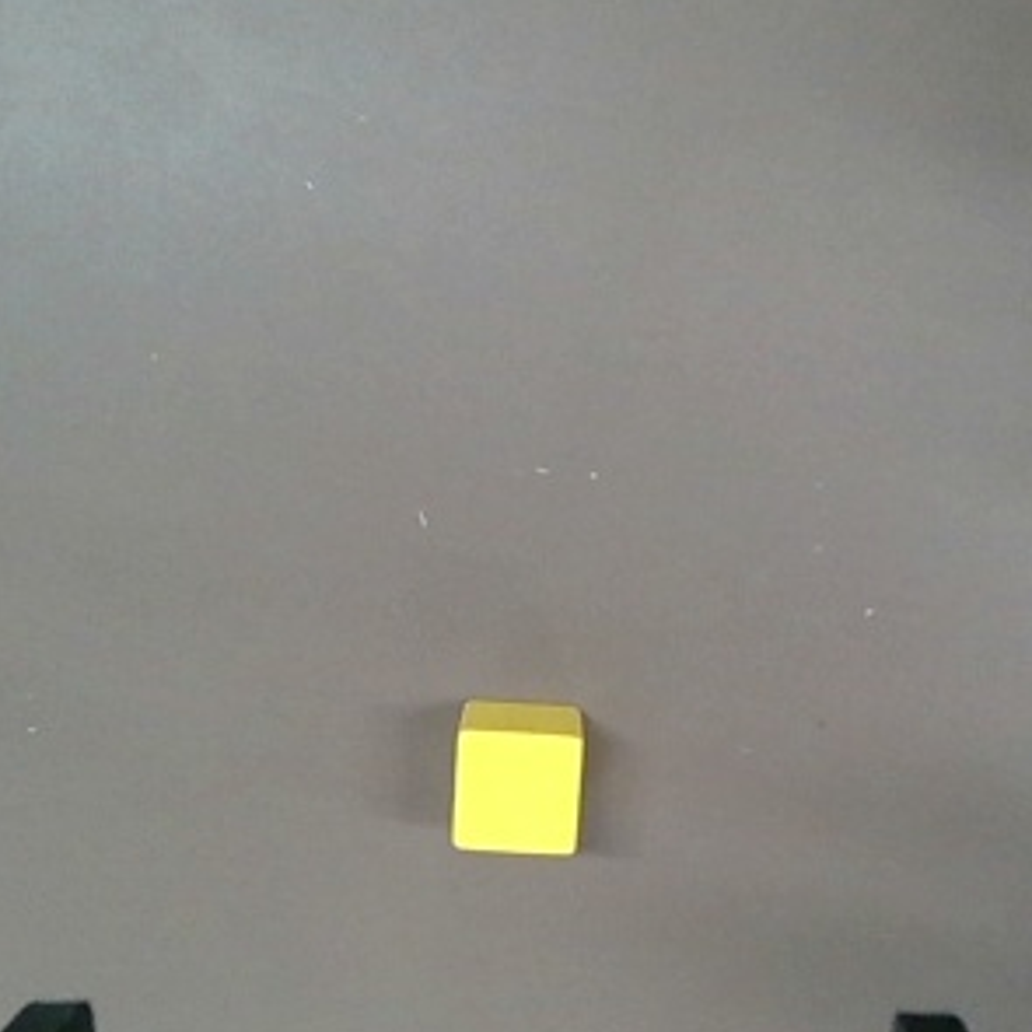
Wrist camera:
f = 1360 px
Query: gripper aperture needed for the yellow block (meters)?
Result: 0.05 m
